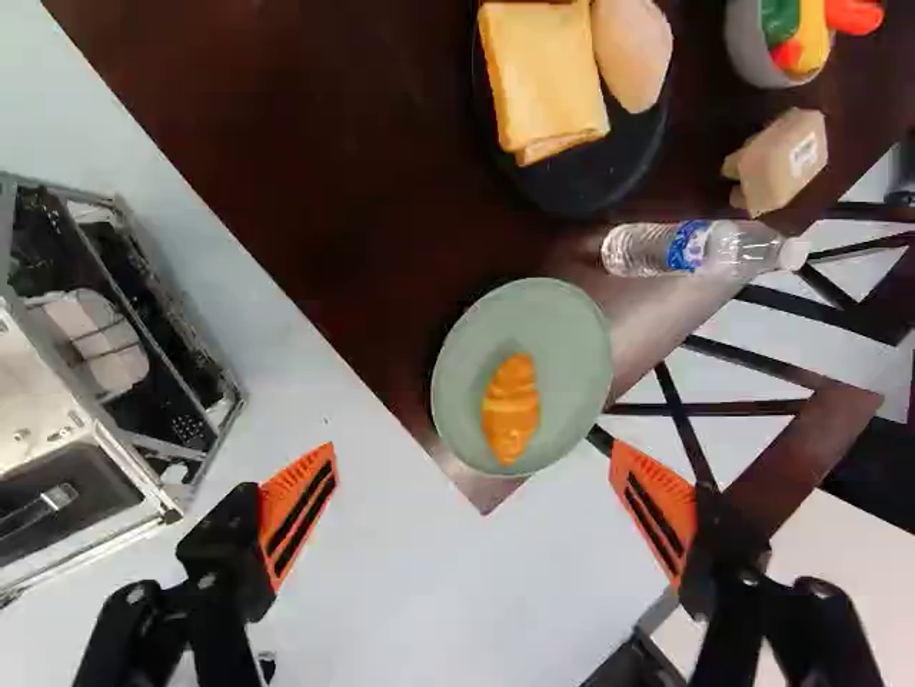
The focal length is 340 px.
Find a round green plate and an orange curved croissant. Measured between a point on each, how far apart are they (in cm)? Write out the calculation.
Round green plate: at (561, 318), depth ≈ 42.7 cm
Orange curved croissant: at (511, 407), depth ≈ 39.8 cm
Difference across the image ≈ 12.6 cm
Depth difference = 42.7 - 39.8 = 2.9 cm
Straight-line distance = sqrt(difference across the image^2 + depth difference^2) = sqrt(12.6^2 + 2.9^2) = 12.9 cm
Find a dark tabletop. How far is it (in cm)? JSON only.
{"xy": [329, 173], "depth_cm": 30.0}
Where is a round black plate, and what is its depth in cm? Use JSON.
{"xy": [564, 188], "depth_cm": 38.1}
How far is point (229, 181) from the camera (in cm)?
27.4
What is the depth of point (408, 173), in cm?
32.4
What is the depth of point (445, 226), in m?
0.35
